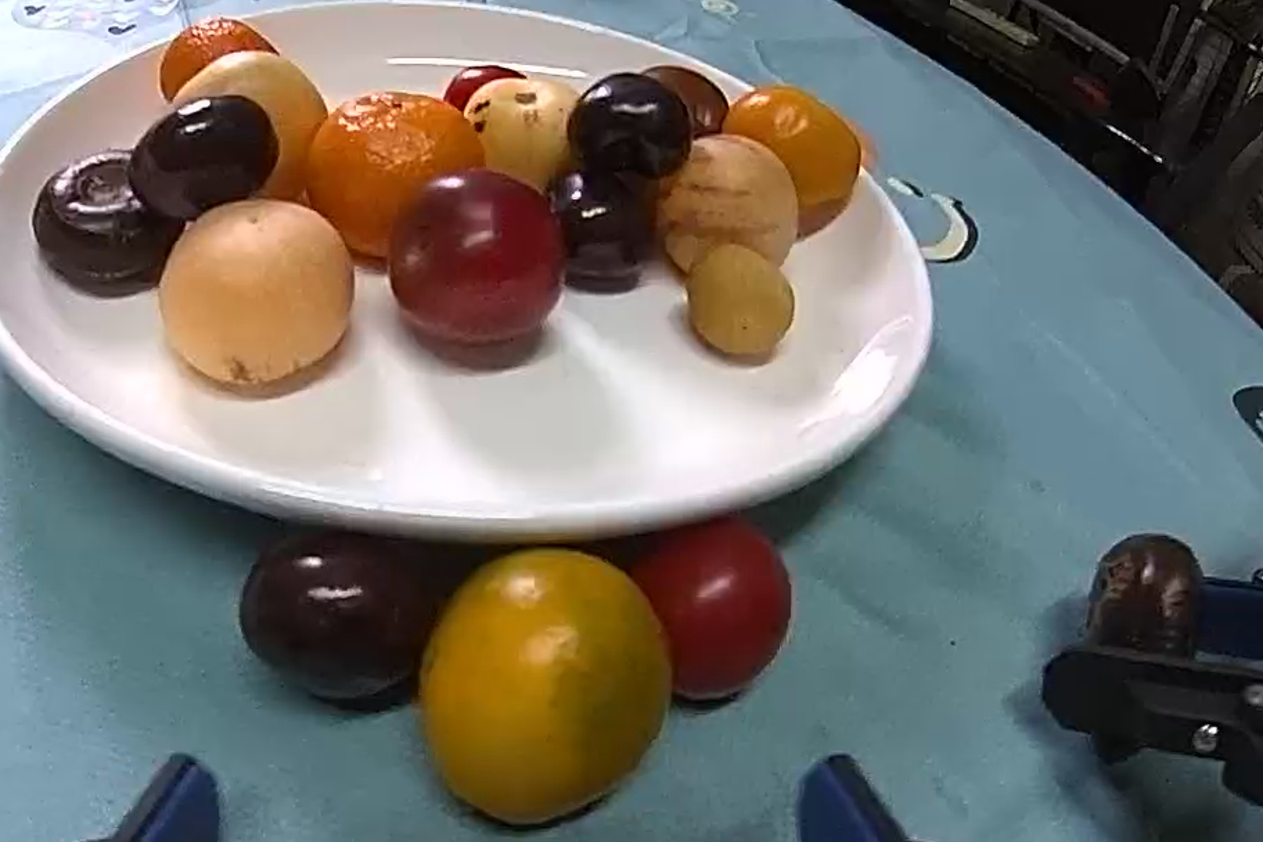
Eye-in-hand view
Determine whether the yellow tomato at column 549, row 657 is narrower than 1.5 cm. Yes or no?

no

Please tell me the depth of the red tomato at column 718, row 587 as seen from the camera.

13.7 cm

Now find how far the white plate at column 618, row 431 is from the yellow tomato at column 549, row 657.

8.3 cm

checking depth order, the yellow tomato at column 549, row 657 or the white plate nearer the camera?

the yellow tomato

